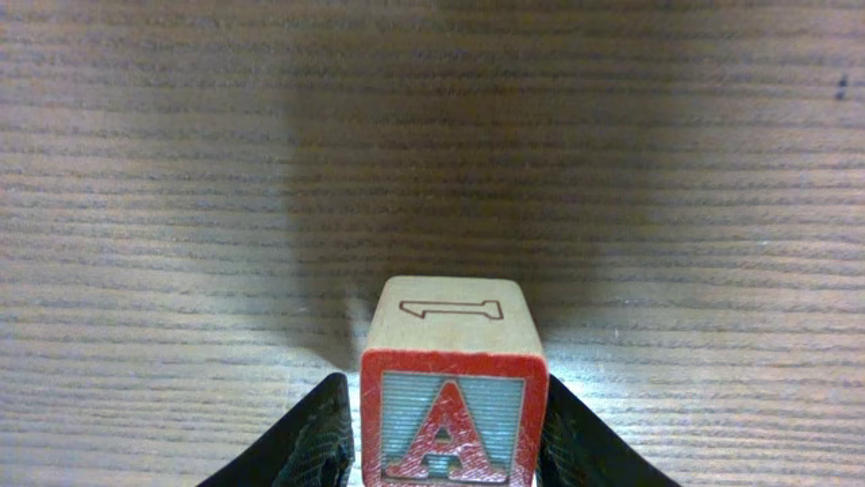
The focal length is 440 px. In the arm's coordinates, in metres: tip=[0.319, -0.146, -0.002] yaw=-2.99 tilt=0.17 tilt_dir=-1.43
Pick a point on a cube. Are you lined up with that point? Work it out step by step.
Cube: at (453, 411)
Where the gripper would land: (431, 399)
Error right in the picture ≈ 0.004 m
Error up in the picture ≈ 0.013 m, after correcting for the viewing angle (in raw pixels, the point is below the landing spot)
Picture right, in the arm's axes = (cos(yaw), sin(yaw)) = (cos(-2.99), sin(-2.99)) = (-0.989, -0.151)
Picture up, in the arm's axes = (-sin(yaw), cos(yaw)) = (0.151, -0.989)
Move = error right × picture right + error up × picture up = 0.004 × (-0.989, -0.151) + 0.013 × (0.151, -0.989) = (-0.002, -0.013) m
New position = tip + move = (0.319, -0.146) + (-0.002, -0.013) = (0.317, -0.159) m
Length of the move = √((-0.002)² + (-0.013)²) = 0.013 m
Lined up (within 0.02 m)? 0.013 < 0.02, so yes
